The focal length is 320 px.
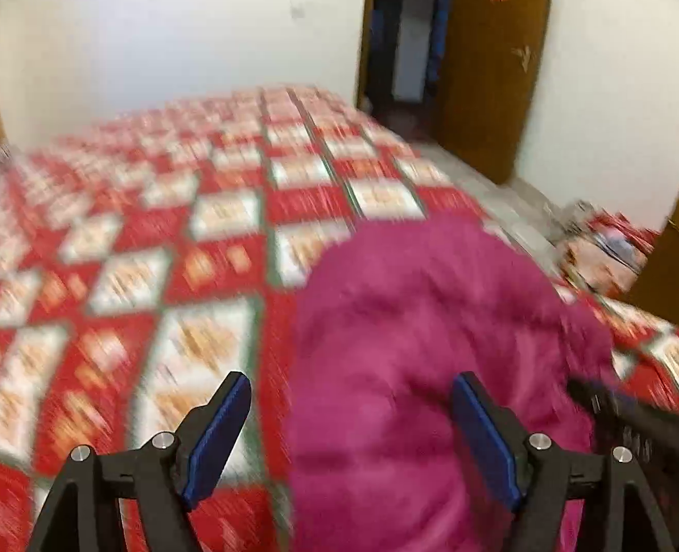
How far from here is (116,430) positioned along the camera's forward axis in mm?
152

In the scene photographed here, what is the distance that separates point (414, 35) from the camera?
281.0 centimetres

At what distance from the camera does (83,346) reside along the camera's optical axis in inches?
7.65

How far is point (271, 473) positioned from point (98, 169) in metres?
0.61

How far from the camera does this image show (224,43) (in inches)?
57.40

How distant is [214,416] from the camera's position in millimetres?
85

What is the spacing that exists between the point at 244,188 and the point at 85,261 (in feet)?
0.71

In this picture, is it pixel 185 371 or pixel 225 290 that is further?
pixel 225 290

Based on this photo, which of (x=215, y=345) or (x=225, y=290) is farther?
(x=225, y=290)

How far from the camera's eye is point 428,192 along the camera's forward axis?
395 mm

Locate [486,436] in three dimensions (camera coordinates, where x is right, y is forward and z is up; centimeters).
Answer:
(4.3, 7.8, -4.7)

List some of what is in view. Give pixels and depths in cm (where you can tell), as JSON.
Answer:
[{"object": "bedspread", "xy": [88, 269], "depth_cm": 26.2}, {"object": "jacket", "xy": [423, 349]}]

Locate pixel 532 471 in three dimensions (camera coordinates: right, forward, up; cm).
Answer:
(4.9, 5.9, -5.0)

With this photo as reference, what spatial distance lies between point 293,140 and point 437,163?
1766mm

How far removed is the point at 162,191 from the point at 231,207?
130mm

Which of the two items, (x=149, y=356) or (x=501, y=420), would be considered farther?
(x=149, y=356)

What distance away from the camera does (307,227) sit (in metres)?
0.32

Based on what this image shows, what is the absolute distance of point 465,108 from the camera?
6.640 ft
